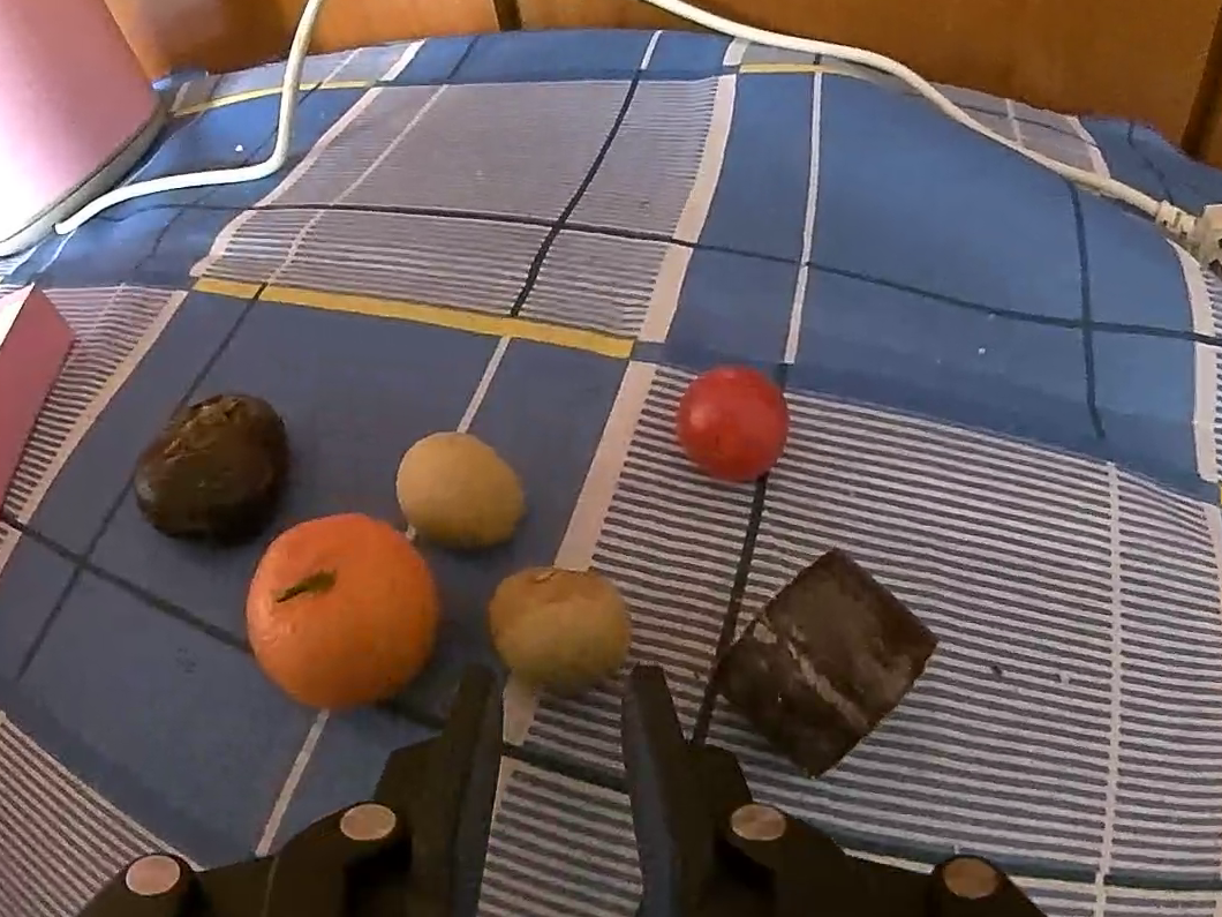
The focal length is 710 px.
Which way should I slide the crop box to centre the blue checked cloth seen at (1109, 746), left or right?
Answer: right
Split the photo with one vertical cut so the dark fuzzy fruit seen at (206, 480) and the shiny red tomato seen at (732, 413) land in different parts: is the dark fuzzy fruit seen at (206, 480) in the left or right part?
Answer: left
